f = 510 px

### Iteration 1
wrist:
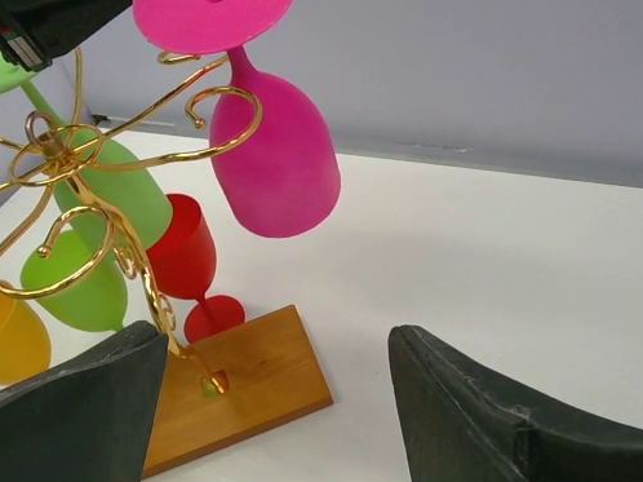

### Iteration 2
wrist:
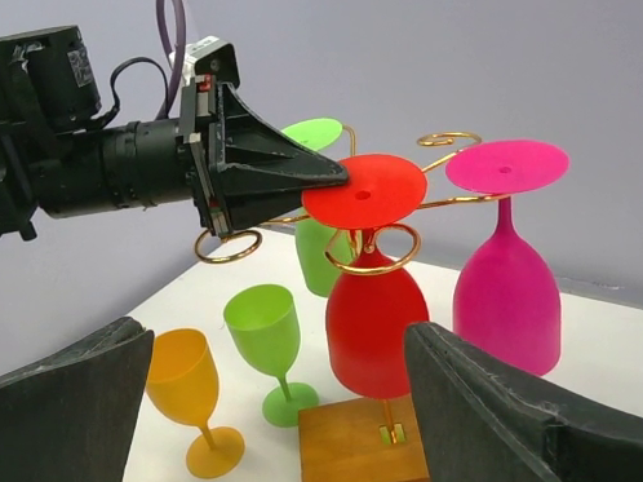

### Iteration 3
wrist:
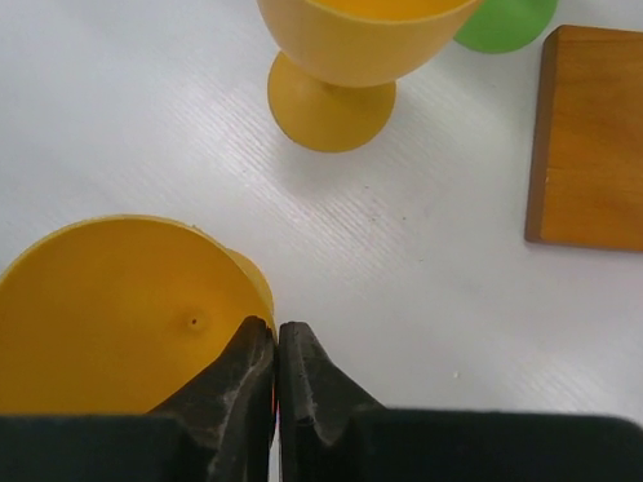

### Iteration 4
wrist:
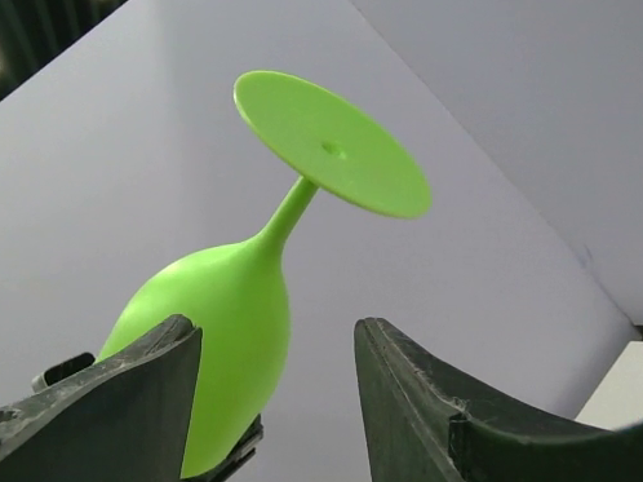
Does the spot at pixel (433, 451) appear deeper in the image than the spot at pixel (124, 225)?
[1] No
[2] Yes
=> 1
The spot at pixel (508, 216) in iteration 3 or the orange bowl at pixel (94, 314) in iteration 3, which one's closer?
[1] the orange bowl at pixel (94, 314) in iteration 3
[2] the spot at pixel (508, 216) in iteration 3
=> 1
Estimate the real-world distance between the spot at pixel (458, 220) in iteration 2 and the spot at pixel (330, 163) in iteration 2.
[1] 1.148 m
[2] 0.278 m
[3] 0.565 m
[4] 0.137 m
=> 3
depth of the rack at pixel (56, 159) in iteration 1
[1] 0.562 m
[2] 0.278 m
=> 2
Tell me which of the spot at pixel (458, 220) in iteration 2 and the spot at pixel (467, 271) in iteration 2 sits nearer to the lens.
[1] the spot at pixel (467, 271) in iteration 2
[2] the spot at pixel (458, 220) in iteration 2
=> 1
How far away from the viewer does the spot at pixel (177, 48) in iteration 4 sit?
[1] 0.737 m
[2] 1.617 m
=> 1
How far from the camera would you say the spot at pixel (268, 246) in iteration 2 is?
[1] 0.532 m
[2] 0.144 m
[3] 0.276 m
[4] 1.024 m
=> 4
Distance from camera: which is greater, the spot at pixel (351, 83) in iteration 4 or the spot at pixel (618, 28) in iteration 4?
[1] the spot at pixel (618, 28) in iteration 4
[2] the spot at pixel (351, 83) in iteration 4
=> 2
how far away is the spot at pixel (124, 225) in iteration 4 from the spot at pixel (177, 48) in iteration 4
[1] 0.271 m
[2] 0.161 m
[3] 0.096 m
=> 1
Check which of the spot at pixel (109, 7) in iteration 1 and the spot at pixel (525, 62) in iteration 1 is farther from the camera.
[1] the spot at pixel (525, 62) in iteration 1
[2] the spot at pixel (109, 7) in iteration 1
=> 1
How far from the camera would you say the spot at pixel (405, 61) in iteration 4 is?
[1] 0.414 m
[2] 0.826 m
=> 2
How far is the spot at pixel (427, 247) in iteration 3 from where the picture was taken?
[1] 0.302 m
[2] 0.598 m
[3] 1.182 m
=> 1
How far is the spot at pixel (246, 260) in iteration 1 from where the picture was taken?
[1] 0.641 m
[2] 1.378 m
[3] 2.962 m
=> 1
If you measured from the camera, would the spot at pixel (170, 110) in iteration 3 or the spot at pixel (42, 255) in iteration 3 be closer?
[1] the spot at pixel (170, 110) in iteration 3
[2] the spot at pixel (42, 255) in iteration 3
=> 2
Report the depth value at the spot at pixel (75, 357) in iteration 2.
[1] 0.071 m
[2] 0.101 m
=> 2
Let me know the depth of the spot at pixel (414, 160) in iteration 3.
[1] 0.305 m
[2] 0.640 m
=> 1
